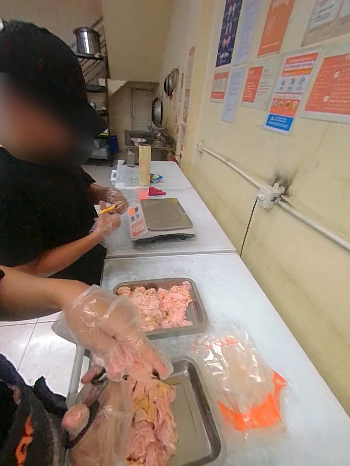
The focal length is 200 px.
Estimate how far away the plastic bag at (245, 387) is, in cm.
53.6
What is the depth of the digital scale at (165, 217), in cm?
114.1
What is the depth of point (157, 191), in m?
1.521
